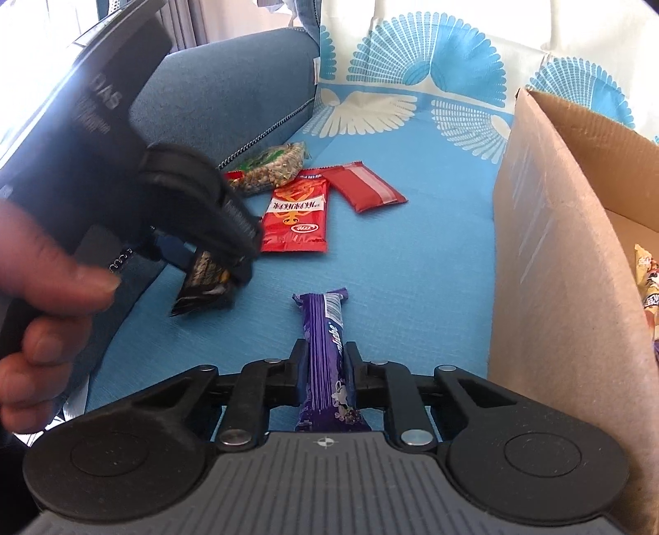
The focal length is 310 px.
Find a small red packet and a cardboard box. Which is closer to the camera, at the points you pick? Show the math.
Small red packet: pixel (296, 214), depth ≈ 27.5 cm
Cardboard box: pixel (577, 186), depth ≈ 9.2 cm
Comparison: 9.2 < 27.5
Closer to the camera: cardboard box
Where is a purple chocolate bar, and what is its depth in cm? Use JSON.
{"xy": [325, 411], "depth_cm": 11.6}
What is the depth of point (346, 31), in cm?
41.2
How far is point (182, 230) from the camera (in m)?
0.129
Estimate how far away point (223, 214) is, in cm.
12.7
